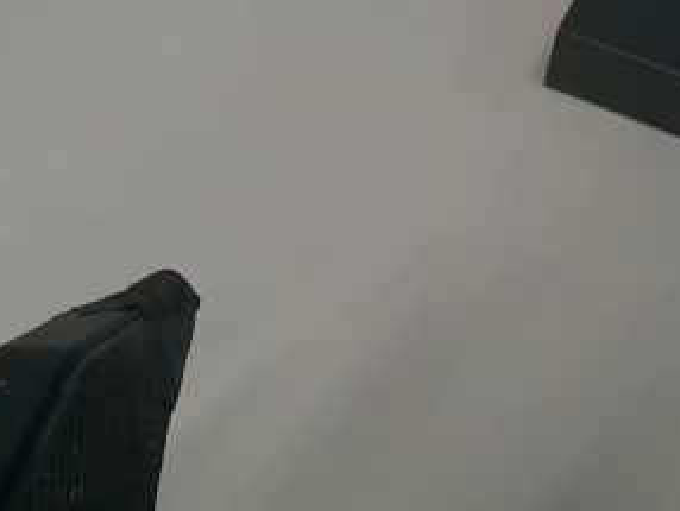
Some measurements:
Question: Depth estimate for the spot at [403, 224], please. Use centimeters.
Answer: 20 cm, roughly.

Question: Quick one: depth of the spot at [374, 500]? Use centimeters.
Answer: I'd say 16 cm.

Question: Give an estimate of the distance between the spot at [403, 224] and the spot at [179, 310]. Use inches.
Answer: I get 4 in.

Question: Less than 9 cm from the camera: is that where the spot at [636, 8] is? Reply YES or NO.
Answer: NO.

